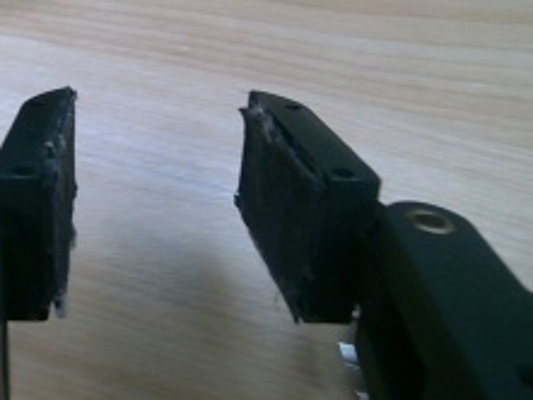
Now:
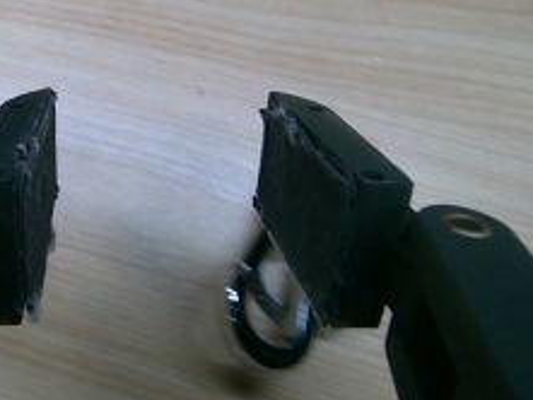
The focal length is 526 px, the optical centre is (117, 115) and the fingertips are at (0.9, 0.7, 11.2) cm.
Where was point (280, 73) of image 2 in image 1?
[375, 102]
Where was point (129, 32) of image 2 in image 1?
[206, 59]
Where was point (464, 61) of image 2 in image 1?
out of view
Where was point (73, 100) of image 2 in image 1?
[154, 134]
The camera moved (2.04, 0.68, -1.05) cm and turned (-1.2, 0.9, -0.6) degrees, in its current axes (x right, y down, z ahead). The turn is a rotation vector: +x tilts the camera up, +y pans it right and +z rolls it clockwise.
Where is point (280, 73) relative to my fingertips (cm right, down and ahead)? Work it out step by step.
Match in image 1: (375, 102)
Lens distortion: small
Corrected for the turn = (375, 102) rotated by (1.2, -0.9, 0.6) degrees = (365, 94)
Shift in x = 365 - 280 = 85 px
Pixels from centre = 365 - 117 = 248 px
Depth = (focal length · move right - pixels from centre · move ahead) / shift = (526 · 2.04 - 248 · (-1.05)) / 85 = (1073.04 - (-260.4)) / 85 = 1333.44 / 85 = 15.7 cm
Right of the camera = (x - centre x) · depth / focal length = (280 - 117) · 15.7 / 526 = 4.9 cm
Down from the camera = (y - centre y) · depth / focal length = (73 - 115) · 15.7 / 526 = -1.3 cm
From the fingertips = (right, down, depth) - fingertips = (4.9, -1.3, 15.7) - (0.9, 0.7, 11.2) = (4.0, -2.0, 4.5) cm
Between the fingers? no
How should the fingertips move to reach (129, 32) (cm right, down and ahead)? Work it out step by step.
Match in image 1: (206, 59)
Lens distortion: small
Corrected for the turn = (206, 59) rotated by (1.2, -0.9, 0.6) degrees = (198, 49)
Shift in x = 198 - 129 = 69 px
Pixels from centre = 198 - 117 = 81 px
Depth = (focal length · move right - pixels from centre · move ahead) / shift = (526 · 2.04 - 81 · (-1.05)) / 69 = (1073.04 - (-85.05)) / 69 = 1158.09 / 69 = 16.8 cm
Right of the camera = (x - centre x) · depth / focal length = (129 - 117) · 16.8 / 526 = 0.4 cm
Down from the camera = (y - centre y) · depth / focal length = (32 - 115) · 16.8 / 526 = -2.7 cm
From the fingertips = (right, down, depth) - fingertips = (0.4, -2.7, 16.8) - (0.9, 0.7, 11.2) = (-0.5, -3.4, 5.6) cm
Between the fingers? no
